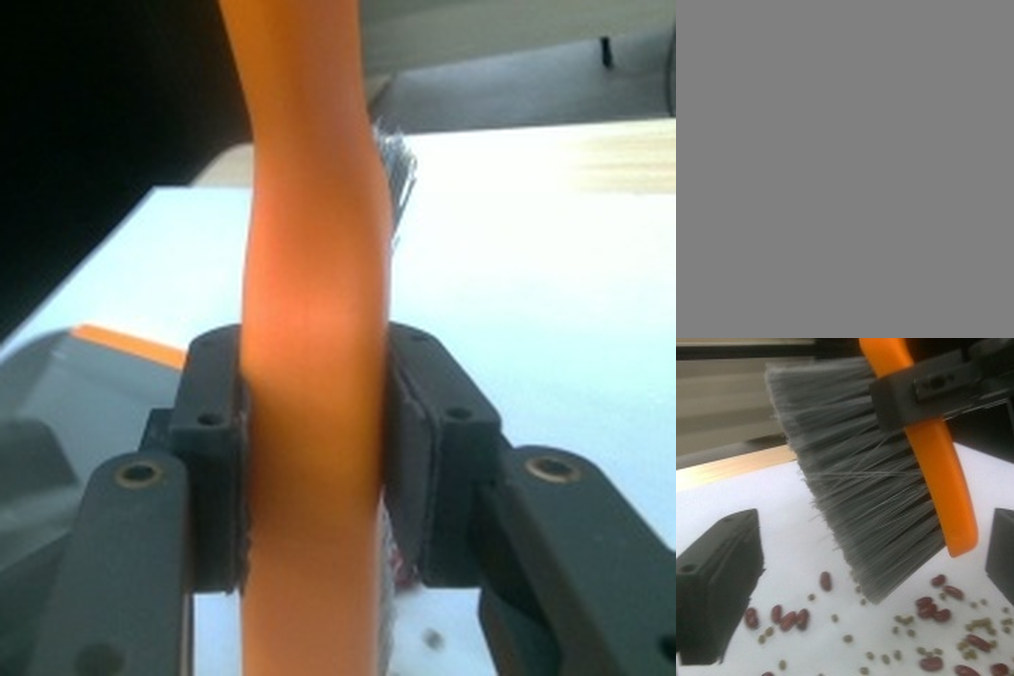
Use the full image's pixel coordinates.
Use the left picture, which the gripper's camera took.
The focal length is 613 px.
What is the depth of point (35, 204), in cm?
107.1
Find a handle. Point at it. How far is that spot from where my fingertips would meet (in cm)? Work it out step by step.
Where the fingertips would meet: at (300, 383), depth ~ 11.2 cm
Handle: at (319, 322), depth ~ 8.6 cm
Ahead = object depth - fingertip depth = 8.6 - 11.2 = -2.6 cm
Right of the fingertips ~ 0.1 cm
Down from the fingertips ~ -1.0 cm
Distance = sqrt(ahead**2 + right**2 + down**2) = sqrt((-2.6)**2 + 0.1**2 + (-1.0)**2) = 2.8 cm
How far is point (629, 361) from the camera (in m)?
0.245
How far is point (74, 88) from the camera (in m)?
1.080
